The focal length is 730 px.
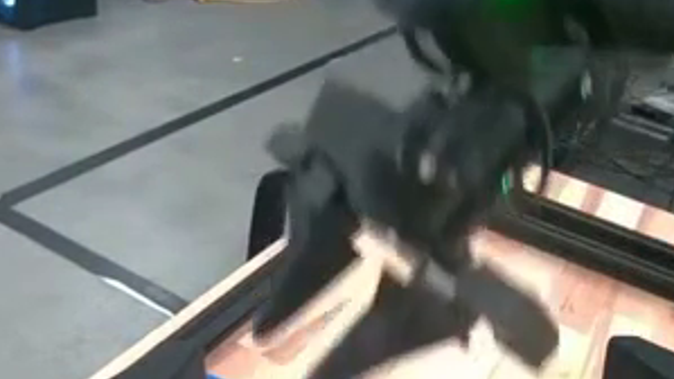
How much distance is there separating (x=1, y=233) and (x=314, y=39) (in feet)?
7.973

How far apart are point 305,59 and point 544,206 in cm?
320.5

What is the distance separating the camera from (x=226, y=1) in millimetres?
4609

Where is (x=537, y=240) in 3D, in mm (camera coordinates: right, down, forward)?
(199, 51, 719)

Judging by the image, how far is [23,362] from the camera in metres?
1.697

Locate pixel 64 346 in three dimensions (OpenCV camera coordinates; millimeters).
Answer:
(-666, 383, 1764)

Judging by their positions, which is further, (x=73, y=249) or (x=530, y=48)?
(x=73, y=249)

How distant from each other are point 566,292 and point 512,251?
6.9cm

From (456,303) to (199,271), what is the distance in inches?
74.31

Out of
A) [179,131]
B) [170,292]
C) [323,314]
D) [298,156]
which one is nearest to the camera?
[298,156]

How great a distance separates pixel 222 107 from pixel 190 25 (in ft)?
3.531

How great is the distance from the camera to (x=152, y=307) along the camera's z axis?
1.945m

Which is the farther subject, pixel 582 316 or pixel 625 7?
pixel 582 316

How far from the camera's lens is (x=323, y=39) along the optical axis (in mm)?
4215

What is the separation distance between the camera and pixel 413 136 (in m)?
0.290

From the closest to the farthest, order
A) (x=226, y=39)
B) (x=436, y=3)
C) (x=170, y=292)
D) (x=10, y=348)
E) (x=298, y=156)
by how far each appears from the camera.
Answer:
1. (x=436, y=3)
2. (x=298, y=156)
3. (x=10, y=348)
4. (x=170, y=292)
5. (x=226, y=39)

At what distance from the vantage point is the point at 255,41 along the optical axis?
400.3cm

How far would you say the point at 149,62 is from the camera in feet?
11.587

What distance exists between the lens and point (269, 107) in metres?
3.253

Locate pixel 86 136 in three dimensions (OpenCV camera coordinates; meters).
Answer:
(-0.936, -0.195, 2.758)

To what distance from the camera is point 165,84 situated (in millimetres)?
3313

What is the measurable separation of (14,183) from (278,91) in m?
1.372

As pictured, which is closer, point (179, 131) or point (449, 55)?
point (449, 55)
